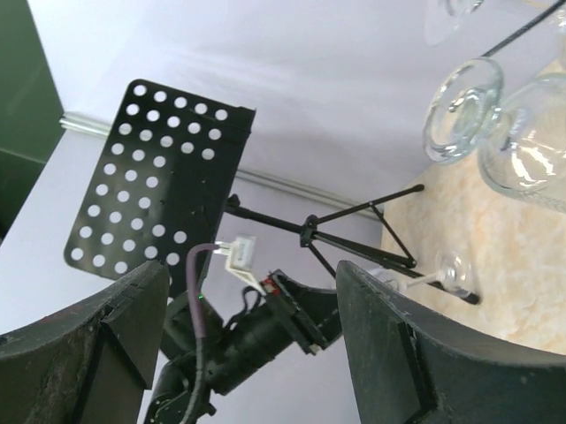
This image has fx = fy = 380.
Question: What's the distance to the point at [140, 86] from the camera position? I need it in cm.
Answer: It's about 74.9 centimetres away.

Question: What's the depth to the point at [479, 116]? I need it in cm.
Answer: Roughly 19.3 centimetres from the viewpoint.

Question: Which is at less depth: the point at [157, 247] or the point at [0, 226]?
Answer: I'd say the point at [157, 247].

Question: What's the distance from my viewpoint to the point at [152, 252]? I need it in cm.
Answer: The depth is 69.7 centimetres.

Question: Which object has the greater depth, the point at [264, 22] or the point at [256, 89]?
Answer: The point at [256, 89] is further.

